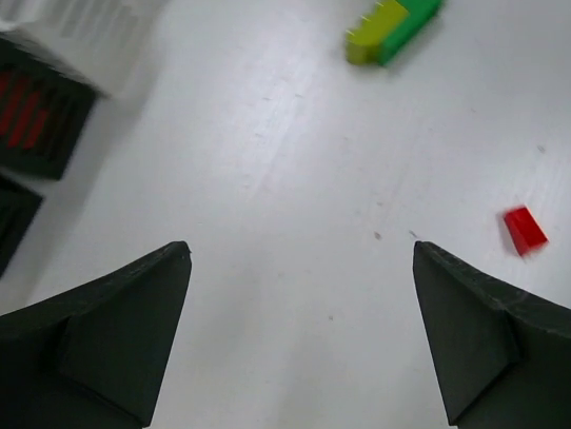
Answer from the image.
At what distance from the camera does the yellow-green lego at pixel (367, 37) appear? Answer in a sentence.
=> The camera sees the yellow-green lego at pixel (367, 37) at a depth of 30.3 centimeters.
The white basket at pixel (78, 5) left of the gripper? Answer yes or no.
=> yes
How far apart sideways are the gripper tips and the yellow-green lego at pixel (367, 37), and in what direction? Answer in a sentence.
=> Measured left/right from the fingertips, the yellow-green lego at pixel (367, 37) sits 4.5 centimeters to the right.
